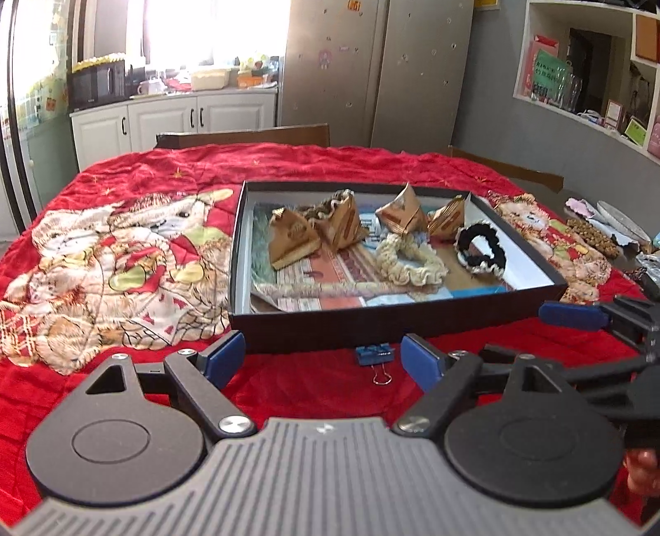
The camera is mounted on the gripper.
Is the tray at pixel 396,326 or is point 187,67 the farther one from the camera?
Point 187,67, it's more distant.
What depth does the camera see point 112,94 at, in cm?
It's roughly 130.2 cm from the lens.
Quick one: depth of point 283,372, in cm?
20.0 cm.
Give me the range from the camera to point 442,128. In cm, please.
Its depth is about 144.8 cm.
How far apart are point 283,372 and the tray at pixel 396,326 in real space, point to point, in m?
About 0.087 m, straight-line.
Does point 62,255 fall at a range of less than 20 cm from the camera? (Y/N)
N
